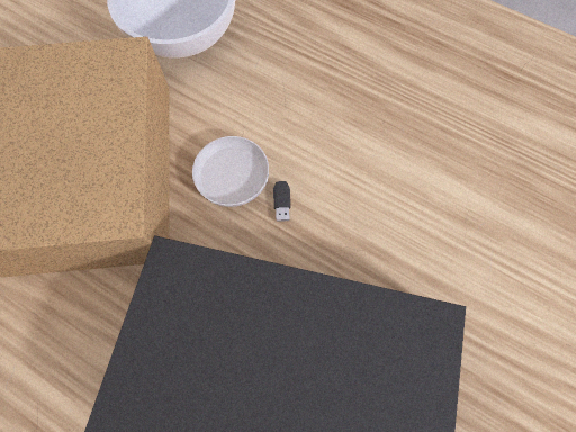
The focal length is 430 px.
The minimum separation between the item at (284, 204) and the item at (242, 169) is 0.8 centimetres.
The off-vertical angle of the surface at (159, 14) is 52 degrees.
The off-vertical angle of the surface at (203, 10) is 52 degrees.
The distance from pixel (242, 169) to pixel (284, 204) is 5.4 centimetres.
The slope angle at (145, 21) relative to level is 43 degrees.
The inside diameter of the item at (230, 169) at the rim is 6.8 centimetres.
